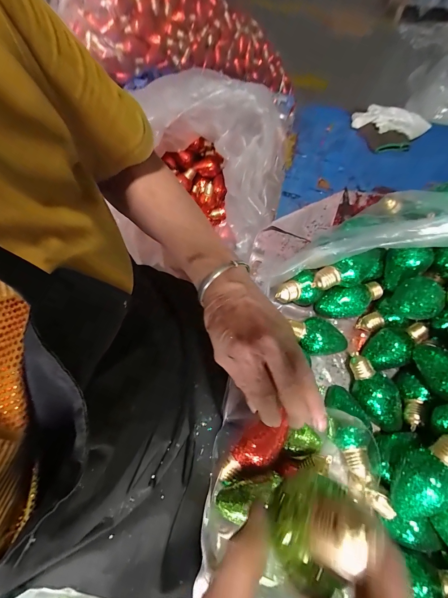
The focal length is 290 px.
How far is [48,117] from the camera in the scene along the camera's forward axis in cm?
15.5

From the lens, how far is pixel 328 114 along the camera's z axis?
0.594 metres

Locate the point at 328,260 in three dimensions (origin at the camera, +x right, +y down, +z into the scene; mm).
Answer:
(131, -48, 360)

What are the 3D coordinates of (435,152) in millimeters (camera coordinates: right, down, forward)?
(402, -278, 545)

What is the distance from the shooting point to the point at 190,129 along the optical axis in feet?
2.230

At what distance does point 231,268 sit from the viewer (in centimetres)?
26.2

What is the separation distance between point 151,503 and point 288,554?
0.235m

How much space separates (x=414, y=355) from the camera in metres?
0.361

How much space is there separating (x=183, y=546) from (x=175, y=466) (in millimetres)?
102

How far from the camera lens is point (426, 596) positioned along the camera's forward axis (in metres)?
0.275

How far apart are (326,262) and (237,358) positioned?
211 mm

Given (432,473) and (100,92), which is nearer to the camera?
(100,92)

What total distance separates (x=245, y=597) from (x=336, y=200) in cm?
52.1

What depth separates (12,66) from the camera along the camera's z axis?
13.3cm

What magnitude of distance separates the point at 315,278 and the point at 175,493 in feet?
1.022

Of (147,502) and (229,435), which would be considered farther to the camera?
(229,435)

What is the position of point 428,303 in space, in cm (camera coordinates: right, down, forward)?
(24.1, 0.5, 33.8)

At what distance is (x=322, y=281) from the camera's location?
0.366 metres

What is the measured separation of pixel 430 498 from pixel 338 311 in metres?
0.216

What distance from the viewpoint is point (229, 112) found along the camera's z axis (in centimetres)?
60.9

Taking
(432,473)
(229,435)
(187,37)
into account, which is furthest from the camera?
(187,37)

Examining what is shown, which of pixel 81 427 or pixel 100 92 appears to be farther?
pixel 100 92

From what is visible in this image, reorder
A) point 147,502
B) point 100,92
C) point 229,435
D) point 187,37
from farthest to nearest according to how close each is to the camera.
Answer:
point 187,37 > point 229,435 > point 147,502 > point 100,92
